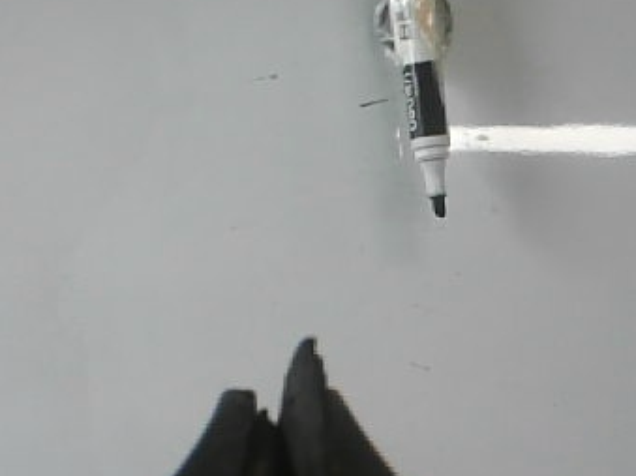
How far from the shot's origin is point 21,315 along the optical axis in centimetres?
37.8

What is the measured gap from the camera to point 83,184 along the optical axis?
0.376 m

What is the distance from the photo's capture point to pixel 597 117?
37.6 cm

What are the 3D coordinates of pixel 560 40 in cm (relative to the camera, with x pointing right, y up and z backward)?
(9.6, 7.9, -37.4)

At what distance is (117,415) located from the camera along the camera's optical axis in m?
0.381

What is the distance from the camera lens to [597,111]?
376 mm

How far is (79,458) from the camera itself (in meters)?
0.382

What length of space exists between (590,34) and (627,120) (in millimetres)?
37

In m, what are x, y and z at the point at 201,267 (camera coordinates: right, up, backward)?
(-0.048, -0.012, -0.378)

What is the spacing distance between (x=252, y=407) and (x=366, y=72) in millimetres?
281

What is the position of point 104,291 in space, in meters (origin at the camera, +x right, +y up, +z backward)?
(-0.088, -0.022, -0.378)

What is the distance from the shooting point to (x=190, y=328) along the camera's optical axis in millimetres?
379

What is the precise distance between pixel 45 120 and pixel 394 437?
193 mm

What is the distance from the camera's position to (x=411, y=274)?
0.379 m

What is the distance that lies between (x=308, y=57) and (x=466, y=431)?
166mm

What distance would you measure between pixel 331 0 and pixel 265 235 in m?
0.098

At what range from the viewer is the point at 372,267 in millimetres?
378

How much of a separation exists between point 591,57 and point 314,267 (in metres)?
0.139
